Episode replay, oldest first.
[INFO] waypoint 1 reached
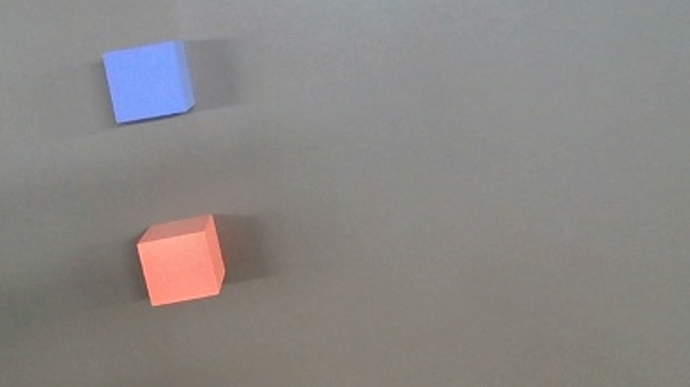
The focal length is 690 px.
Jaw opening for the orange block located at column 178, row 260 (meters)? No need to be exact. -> 0.07
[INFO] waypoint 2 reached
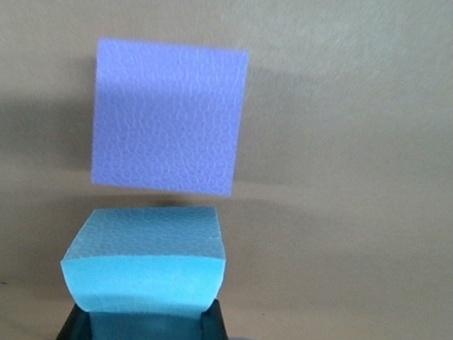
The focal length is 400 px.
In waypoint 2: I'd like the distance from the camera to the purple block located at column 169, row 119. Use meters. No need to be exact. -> 0.16
